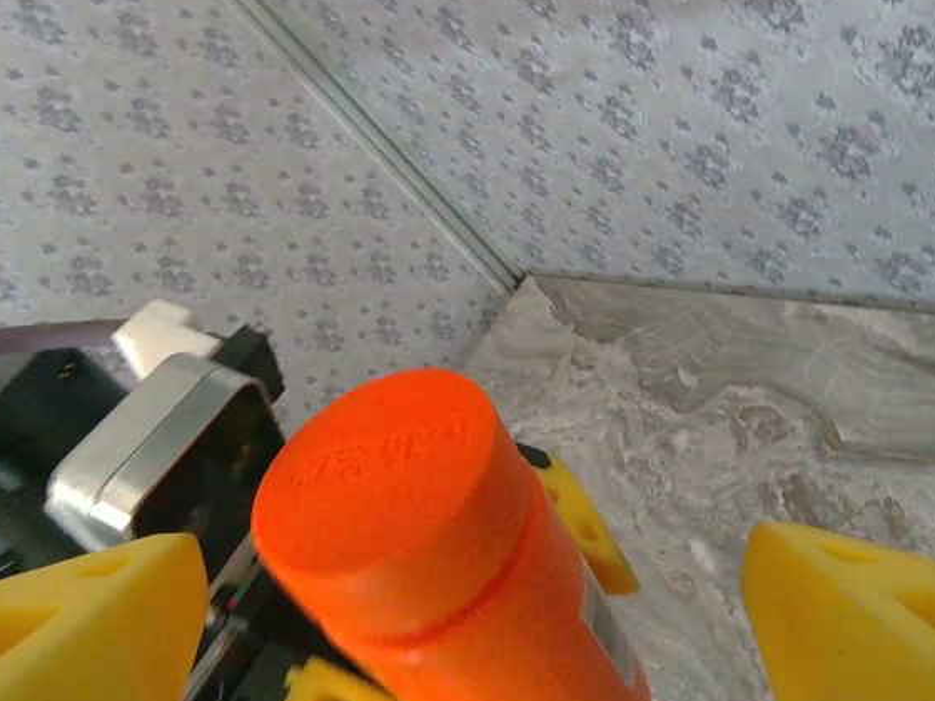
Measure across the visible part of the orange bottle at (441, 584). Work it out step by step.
Real size ≈ 4.7 cm
Opposite edges: (337, 644), (556, 518)
Size in the image = sqrt((556 - 337)^2 + (644 - 518)^2) = 253 px
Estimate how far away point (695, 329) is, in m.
0.670
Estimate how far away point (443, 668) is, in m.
0.116
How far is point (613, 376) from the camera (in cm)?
70.3
